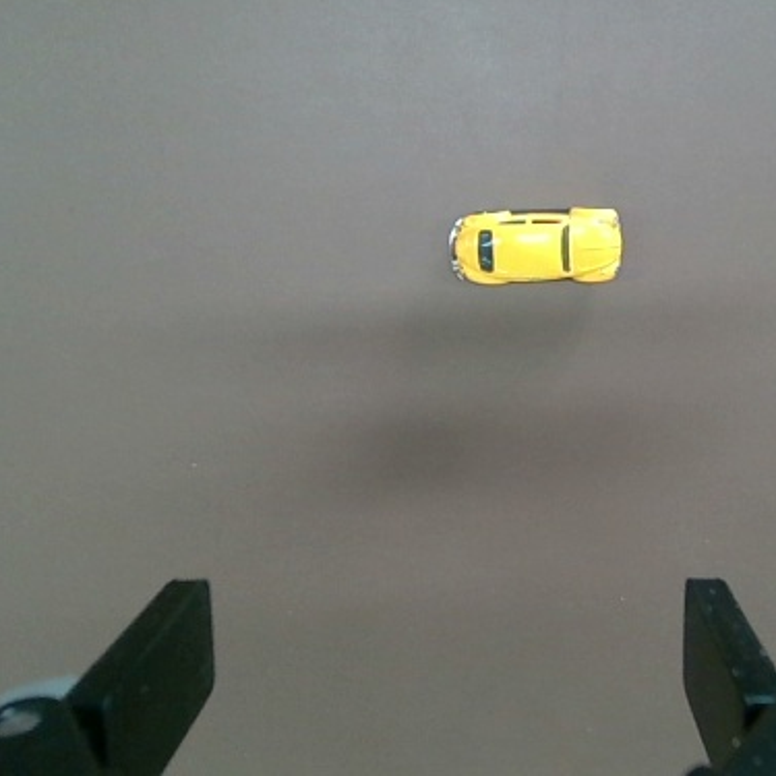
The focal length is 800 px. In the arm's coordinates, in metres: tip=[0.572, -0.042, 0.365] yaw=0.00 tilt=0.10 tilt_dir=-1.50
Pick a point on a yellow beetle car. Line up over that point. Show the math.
Yellow beetle car: at (497, 247)
Spot straight below the gripper: (480, 282)
Error right in the picture: about 0.012 m
Error up in the picture: about 0.024 m
Picture right, in the arm's axes = (cos(yaw), sin(yaw)) = (cos(0.00), sin(0.00)) = (1.000, 0.000)
Picture up, in the arm's axes = (-sin(yaw), cos(yaw)) = (0.000, 1.000)
Move = error right * picture right + error up * picture up = 0.012 * (1.000, 0.000) + 0.024 * (0.000, 1.000) = (0.012, 0.024) m
Target = tip + move = (0.572, -0.042) + (0.012, 0.024) = (0.584, -0.018) m
Length of the move = sqrt(0.012^2 + 0.024^2) = 0.027 m
Lined up before moving (within 0.02 m)? 0.027 >= 0.02, so no
